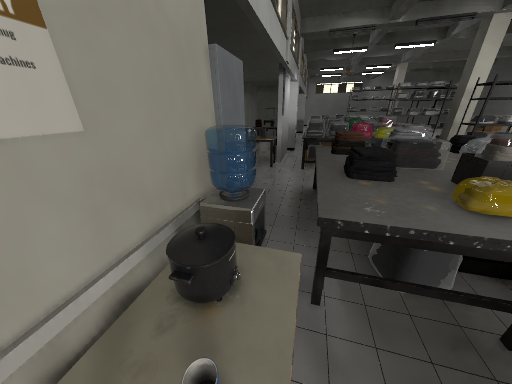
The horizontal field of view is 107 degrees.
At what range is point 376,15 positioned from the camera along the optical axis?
197.32 inches

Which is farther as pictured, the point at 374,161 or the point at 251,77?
the point at 251,77

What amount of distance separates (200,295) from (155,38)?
966mm

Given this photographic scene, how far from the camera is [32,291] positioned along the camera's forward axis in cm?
45.5

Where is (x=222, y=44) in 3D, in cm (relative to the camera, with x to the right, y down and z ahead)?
(-58.1, -255.6, 327.8)

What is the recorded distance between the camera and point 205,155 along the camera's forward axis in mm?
1155

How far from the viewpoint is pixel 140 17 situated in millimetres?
658

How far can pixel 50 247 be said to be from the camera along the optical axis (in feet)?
1.576

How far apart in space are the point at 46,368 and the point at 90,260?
0.270m

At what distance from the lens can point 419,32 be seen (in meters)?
6.394

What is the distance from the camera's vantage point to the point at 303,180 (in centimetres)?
419.3

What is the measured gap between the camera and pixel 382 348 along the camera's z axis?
4.090 ft

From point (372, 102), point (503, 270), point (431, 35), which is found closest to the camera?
point (503, 270)

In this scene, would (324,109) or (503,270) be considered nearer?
(503,270)

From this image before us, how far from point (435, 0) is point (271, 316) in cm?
781.2

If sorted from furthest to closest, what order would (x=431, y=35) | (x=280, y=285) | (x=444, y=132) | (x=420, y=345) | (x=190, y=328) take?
(x=431, y=35) > (x=444, y=132) > (x=420, y=345) > (x=280, y=285) > (x=190, y=328)

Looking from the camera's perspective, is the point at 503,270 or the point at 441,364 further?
the point at 503,270

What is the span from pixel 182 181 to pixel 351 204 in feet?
3.688

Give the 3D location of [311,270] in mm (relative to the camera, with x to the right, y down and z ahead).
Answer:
(545, 771, 1857)

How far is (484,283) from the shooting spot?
169.0cm

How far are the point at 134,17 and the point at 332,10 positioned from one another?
21.675 feet

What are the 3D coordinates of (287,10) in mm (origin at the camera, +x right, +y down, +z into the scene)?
(556, -3203, 3338)

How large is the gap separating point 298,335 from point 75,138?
1614 millimetres
